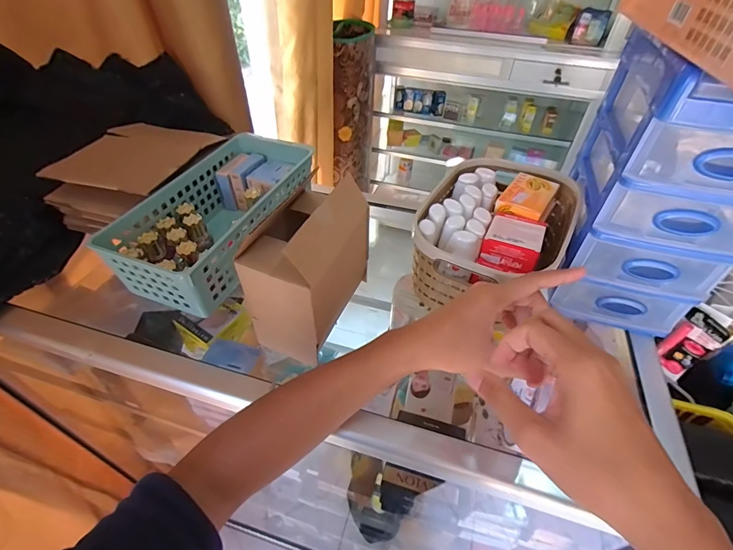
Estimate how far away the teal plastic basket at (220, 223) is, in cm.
49.8
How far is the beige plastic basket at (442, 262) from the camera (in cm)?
45.2
